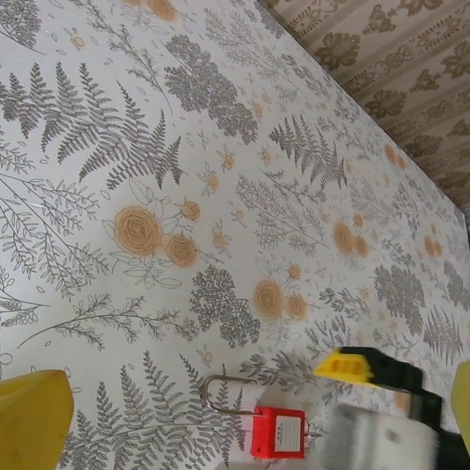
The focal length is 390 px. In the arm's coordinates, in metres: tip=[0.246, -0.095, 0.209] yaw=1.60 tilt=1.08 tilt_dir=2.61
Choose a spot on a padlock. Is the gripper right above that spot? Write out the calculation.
Padlock: at (278, 434)
Going straight down, the gripper lands at: (21, 397)
Gap right in the picture ≈ 0.193 m
Gap up in the picture ≈ -0.029 m
Picture right, in the arm's axes = (cos(yaw), sin(yaw)) = (cos(1.60), sin(1.60)) = (-0.029, 1.000)
Picture up, in the arm's axes = (-sin(yaw), cos(yaw)) = (-1.000, -0.029)
Move = gap right · picture right + gap up · picture up = 0.193 · (-0.029, 1.000) + (-0.029) · (-1.000, -0.029) = (0.023, 0.194) m
Target = tip + move = (0.246, -0.095) + (0.023, 0.194) = (0.269, 0.099) m
Distance to move = √(0.023² + 0.194²) = 0.195 m
Lined up (within 0.02 m)? 0.195 ≥ 0.02, so no
